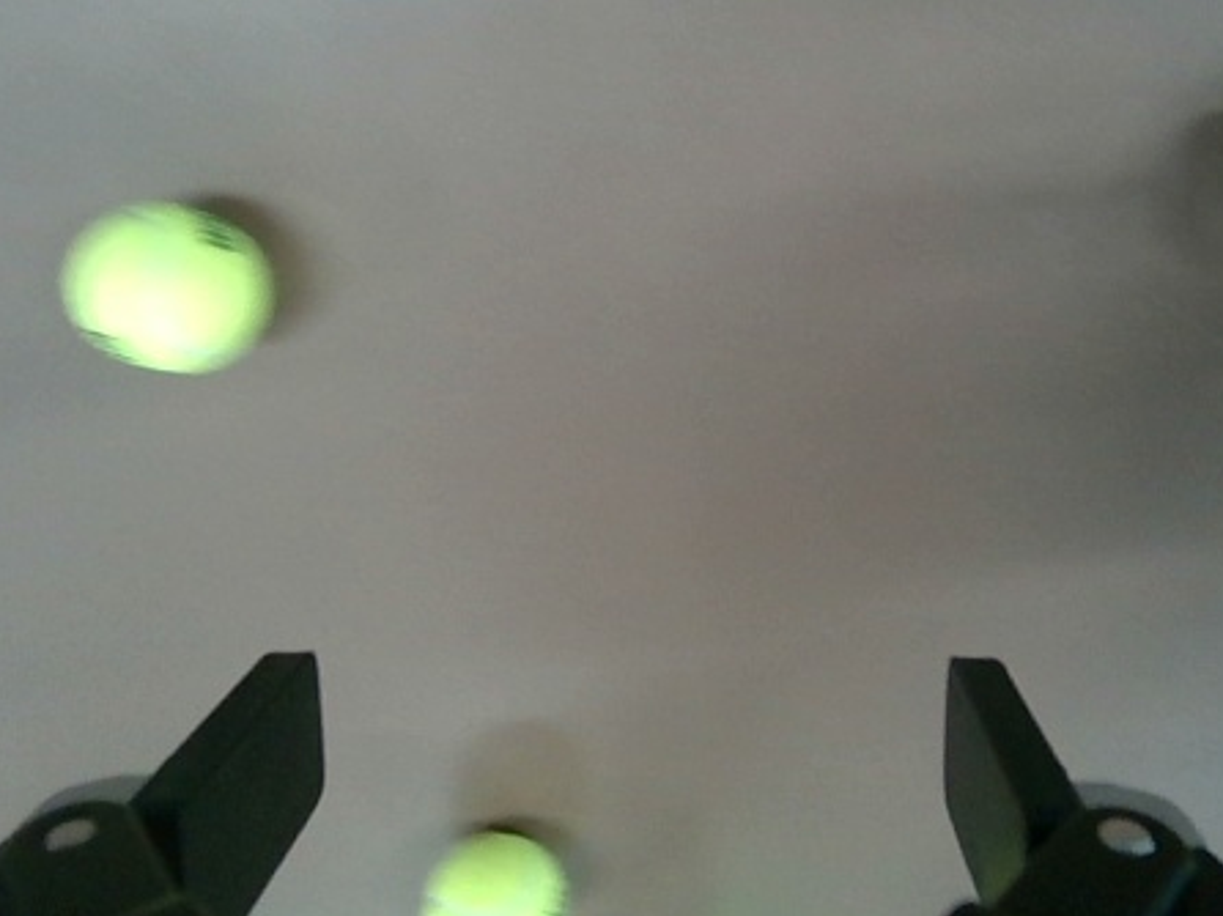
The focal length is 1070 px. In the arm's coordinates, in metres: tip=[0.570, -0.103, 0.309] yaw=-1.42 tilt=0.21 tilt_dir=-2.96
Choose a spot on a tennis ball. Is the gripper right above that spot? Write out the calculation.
Tennis ball: at (171, 289)
Where the gripper would land: (669, 251)
Offset right in the picture: about -0.189 m
Offset up in the picture: about 0.005 m, after correcting for the viewing angle (in raw pixels, the point is below the landing spot)
Picture right, in the arm's axes = (cos(yaw), sin(yaw)) = (cos(-1.42), sin(-1.42)) = (0.150, -0.989)
Picture up, in the arm's axes = (-sin(yaw), cos(yaw)) = (0.989, 0.150)
Move = offset right * picture right + offset up * picture up = -0.189 * (0.150, -0.989) + 0.005 * (0.989, 0.150) = (-0.023, 0.188) m
Target = tip + move = (0.570, -0.103) + (-0.023, 0.188) = (0.547, 0.085) m
Length of the move = sqrt((-0.023)^2 + 0.188^2) = 0.189 m
Lined up (within 0.02 m)? 0.189 >= 0.02, so no
